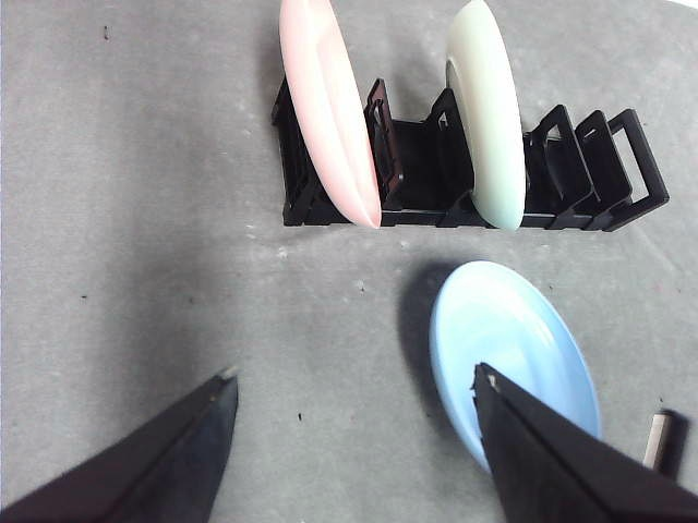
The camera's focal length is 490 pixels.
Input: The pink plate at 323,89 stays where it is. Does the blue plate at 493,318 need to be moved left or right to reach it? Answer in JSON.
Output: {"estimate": "left"}
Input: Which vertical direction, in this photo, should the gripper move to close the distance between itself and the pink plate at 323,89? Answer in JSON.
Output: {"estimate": "up"}
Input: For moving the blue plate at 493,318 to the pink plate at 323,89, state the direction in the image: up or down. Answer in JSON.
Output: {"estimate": "up"}
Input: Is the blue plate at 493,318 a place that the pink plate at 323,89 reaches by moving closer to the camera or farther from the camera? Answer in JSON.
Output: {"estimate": "farther"}
